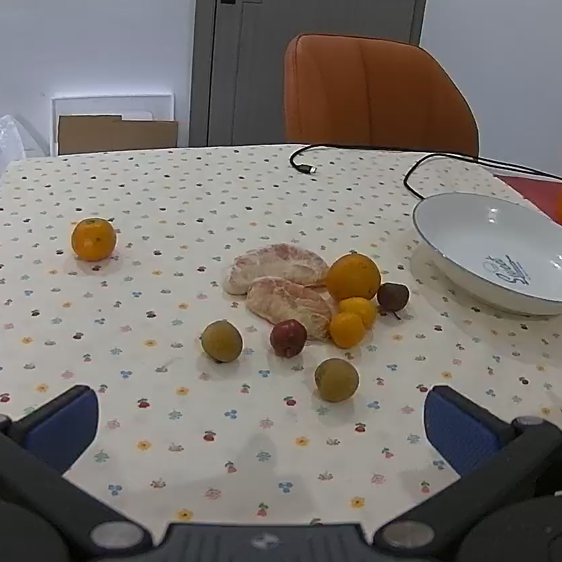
Would a gripper entering from the left border of the photo reach the orange at (x=93, y=237) sooner than one entering from the right border? yes
Numbering the items starting from the image's right edge, which gets number 1, the orange at (x=93, y=237) or the dark fruit at (x=289, y=334)? the dark fruit
